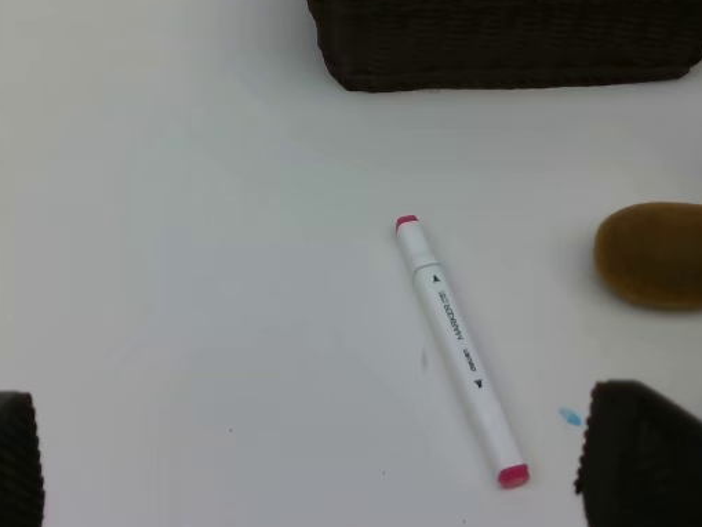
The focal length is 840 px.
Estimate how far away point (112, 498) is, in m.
0.371
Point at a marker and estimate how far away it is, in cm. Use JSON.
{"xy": [465, 366], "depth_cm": 39.9}
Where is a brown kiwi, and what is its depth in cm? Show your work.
Pixel: (658, 249)
Opposite edges: (657, 203), (657, 308)
Apparent size = 308 - 203 = 105 px
True size ~ 5.8 cm
Depth = focal length * true size / apparent size = 840 * 5.8 / 105 = 46.4 cm
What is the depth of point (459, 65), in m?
0.534
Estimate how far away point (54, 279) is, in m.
0.452
